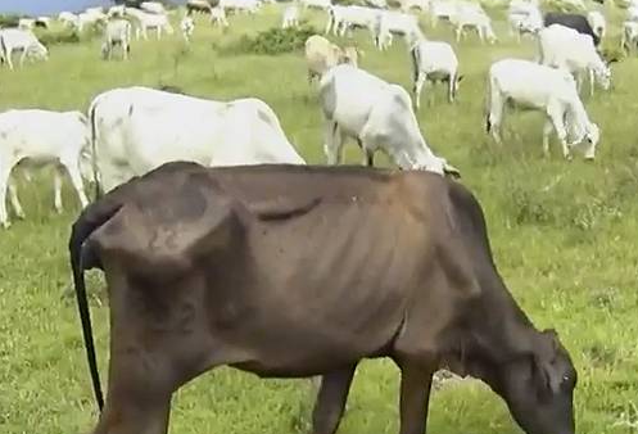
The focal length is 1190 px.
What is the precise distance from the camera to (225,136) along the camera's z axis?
33.7 ft

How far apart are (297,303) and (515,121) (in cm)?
1315

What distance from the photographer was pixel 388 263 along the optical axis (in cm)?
573

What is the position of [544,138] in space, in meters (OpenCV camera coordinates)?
(2.99, -1.05, 15.78)

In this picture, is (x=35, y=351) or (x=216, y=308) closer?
(x=216, y=308)

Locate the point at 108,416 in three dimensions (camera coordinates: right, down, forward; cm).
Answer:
(-94, 89, 531)

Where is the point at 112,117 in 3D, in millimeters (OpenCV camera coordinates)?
(-1890, -908, 10994)

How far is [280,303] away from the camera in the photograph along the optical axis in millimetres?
5497

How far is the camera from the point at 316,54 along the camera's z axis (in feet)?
70.3

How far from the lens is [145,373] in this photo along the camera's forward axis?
208 inches

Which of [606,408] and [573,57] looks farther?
[573,57]

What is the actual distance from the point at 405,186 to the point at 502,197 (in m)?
6.67

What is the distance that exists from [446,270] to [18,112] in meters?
8.79

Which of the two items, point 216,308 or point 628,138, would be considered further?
point 628,138

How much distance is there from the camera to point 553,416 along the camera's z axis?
651 cm

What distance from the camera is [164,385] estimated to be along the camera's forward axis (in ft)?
17.4

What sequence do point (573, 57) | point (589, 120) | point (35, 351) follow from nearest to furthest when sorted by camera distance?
point (35, 351), point (589, 120), point (573, 57)

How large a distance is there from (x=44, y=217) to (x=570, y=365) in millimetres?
8118

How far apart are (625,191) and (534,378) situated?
6893 millimetres

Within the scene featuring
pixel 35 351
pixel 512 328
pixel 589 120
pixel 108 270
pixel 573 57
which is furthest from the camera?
pixel 573 57

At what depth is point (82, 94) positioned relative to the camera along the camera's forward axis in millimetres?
21859

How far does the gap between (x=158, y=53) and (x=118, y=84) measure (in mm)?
5339

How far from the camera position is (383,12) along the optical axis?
3052 centimetres
